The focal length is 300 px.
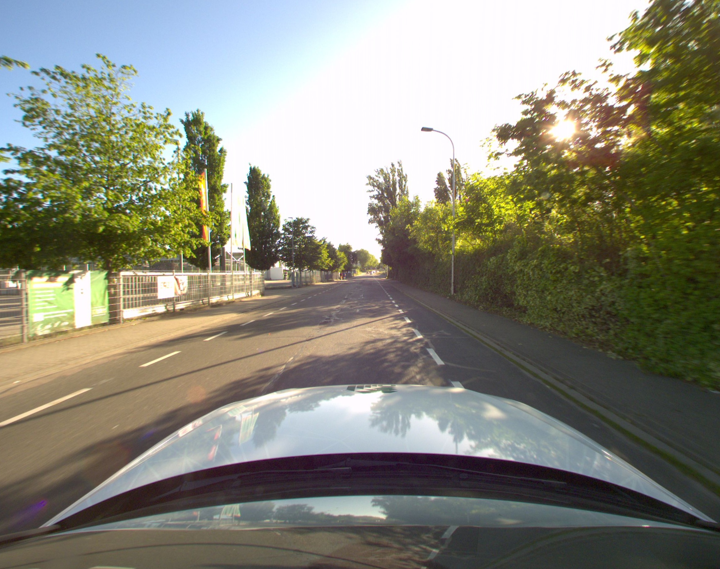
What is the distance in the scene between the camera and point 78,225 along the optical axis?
833 cm

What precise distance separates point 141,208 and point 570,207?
1242 cm

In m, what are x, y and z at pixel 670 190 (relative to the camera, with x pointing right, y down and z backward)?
(4.17, -1.25, -3.85)

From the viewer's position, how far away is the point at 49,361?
222 inches

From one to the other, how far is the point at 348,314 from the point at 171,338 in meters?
5.38

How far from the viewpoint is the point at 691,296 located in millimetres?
4152

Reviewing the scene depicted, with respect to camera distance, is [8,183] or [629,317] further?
[8,183]

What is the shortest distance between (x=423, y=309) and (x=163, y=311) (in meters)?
9.94

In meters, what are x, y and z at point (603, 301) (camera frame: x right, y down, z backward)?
(4.63, 0.31, -5.57)

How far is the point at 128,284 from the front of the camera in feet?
32.8

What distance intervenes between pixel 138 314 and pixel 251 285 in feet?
30.4

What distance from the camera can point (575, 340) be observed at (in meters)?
5.89

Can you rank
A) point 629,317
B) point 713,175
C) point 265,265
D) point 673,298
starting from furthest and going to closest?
point 265,265
point 629,317
point 673,298
point 713,175

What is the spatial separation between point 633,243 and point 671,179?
1.39 m

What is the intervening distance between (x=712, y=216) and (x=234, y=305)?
50.8 feet

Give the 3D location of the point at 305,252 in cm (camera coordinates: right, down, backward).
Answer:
(-653, -384, -3649)

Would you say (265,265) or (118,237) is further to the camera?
(265,265)

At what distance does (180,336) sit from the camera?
26.0 feet

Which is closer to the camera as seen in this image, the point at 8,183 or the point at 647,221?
the point at 647,221

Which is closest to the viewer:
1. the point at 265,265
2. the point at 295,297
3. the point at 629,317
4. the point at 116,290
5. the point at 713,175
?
the point at 713,175

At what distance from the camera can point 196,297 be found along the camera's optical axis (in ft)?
45.6

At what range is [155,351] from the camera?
6442 mm

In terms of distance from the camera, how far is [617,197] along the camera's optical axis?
15.6ft
